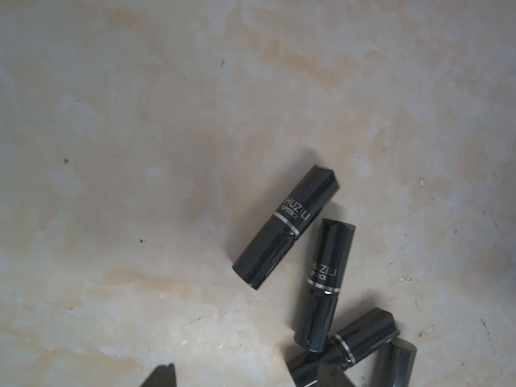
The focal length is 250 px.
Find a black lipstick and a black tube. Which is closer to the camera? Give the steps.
Black lipstick: at (366, 335), depth ≈ 16.3 cm
Black tube: at (318, 186), depth ≈ 14.3 cm
Compare the depths: 14.3 < 16.3
Answer: black tube
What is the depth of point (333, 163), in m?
0.158
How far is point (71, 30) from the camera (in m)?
0.124
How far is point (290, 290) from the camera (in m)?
0.164
